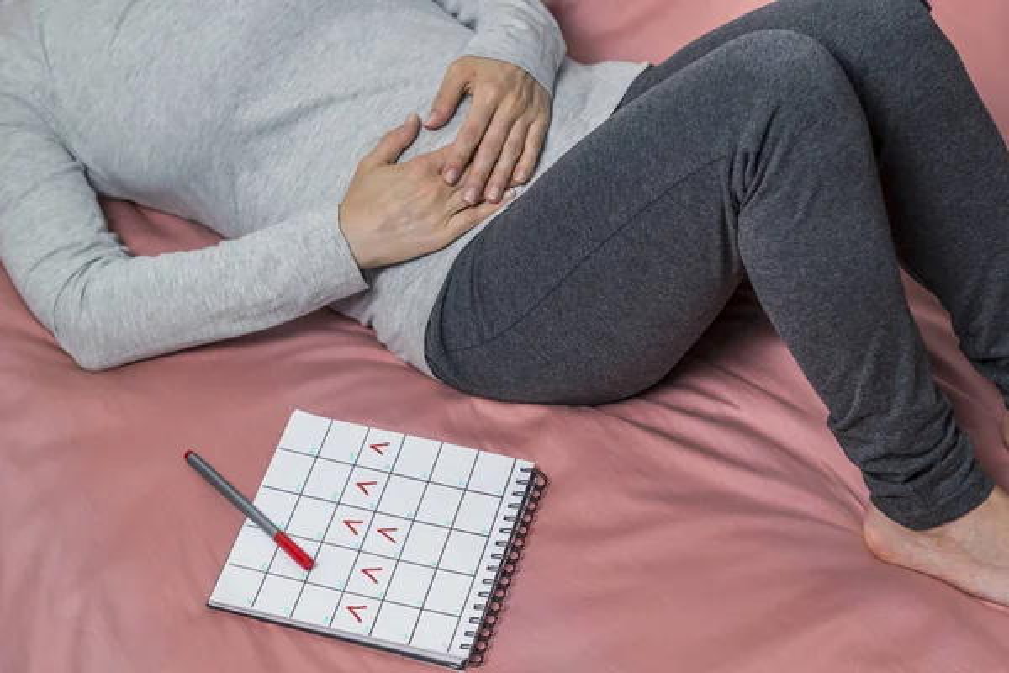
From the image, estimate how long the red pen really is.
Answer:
0.14 m
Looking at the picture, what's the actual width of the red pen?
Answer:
0.01 m
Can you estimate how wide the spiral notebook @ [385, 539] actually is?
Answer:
0.24 m
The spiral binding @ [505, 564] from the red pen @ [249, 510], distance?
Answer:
0.22 m
